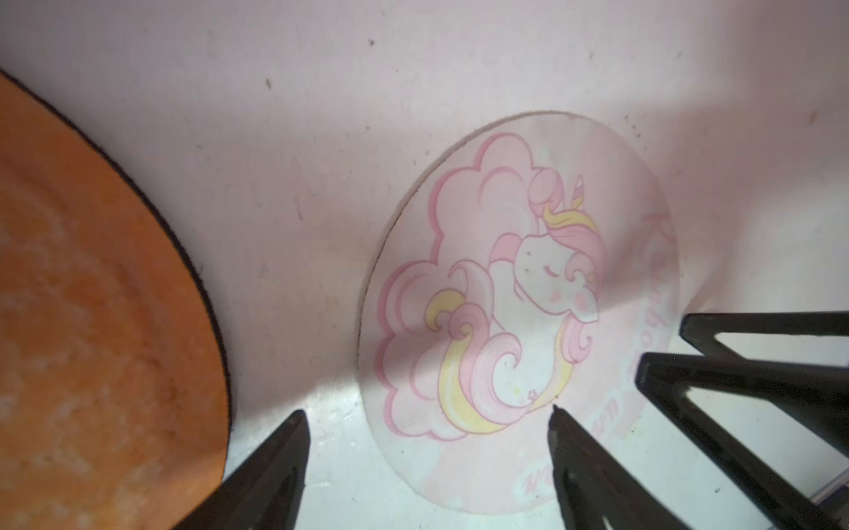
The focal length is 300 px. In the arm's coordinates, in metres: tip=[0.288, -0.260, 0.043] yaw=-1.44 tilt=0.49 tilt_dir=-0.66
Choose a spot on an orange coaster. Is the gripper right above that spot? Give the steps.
Orange coaster: pixel (113, 378)
Where the gripper would land: (399, 383)
Gap right in the image ≈ -0.087 m
Gap up in the image ≈ 0.020 m
Image right, in the arm's axes = (cos(yaw), sin(yaw)) = (cos(-1.44), sin(-1.44)) = (0.130, -0.991)
Image up, in the arm's axes = (-sin(yaw), cos(yaw)) = (0.991, 0.130)
Move = gap right × image right + gap up × image up = -0.087 × (0.130, -0.991) + 0.020 × (0.991, 0.130) = (0.009, 0.089) m
New position = tip + move = (0.288, -0.260) + (0.009, 0.089) = (0.297, -0.171) m
Distance to move = √(0.009² + 0.089²) = 0.089 m
Lined up (within 0.02 m)? 0.089 ≥ 0.02, so no
